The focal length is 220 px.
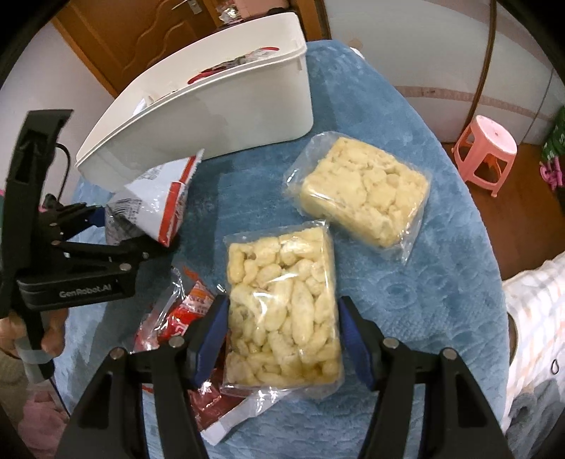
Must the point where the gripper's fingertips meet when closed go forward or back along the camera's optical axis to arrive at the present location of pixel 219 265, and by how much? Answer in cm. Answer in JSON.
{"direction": "forward", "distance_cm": 2.3}

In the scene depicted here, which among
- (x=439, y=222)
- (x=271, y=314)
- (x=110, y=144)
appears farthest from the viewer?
(x=110, y=144)

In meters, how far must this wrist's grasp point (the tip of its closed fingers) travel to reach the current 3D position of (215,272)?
0.056

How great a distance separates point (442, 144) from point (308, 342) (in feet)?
4.274

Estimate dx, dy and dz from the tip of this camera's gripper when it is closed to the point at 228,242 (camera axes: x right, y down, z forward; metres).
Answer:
(-0.041, -0.037, 0.024)

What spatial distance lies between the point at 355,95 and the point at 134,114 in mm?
363

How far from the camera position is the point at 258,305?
10.3 centimetres

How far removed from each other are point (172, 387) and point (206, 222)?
0.137 meters

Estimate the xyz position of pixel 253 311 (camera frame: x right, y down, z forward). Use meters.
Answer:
(-0.015, 0.034, 0.103)

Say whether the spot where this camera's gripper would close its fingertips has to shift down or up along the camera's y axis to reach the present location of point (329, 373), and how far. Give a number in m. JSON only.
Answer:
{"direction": "down", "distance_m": 0.023}

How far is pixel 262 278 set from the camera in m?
0.108

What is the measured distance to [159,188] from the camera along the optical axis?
0.134m

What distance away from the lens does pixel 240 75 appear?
10.8cm

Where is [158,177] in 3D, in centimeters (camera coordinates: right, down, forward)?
(-9.6, -5.1, 14.2)

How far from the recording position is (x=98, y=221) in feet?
0.487

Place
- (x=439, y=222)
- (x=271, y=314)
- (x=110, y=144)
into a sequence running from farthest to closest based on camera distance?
(x=110, y=144), (x=439, y=222), (x=271, y=314)

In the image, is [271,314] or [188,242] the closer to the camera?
[271,314]

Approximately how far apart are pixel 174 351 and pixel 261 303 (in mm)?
49

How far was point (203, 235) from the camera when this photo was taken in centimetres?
16.5

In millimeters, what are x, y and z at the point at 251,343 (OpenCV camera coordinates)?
(-16, 49, 98)

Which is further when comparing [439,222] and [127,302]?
[127,302]

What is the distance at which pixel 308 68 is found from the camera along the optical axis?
227 mm

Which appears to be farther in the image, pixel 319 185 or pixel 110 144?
pixel 110 144

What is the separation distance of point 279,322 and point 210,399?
0.076 metres

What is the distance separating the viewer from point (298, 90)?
5.00 inches

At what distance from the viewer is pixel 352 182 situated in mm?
117

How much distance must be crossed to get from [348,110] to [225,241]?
0.170m
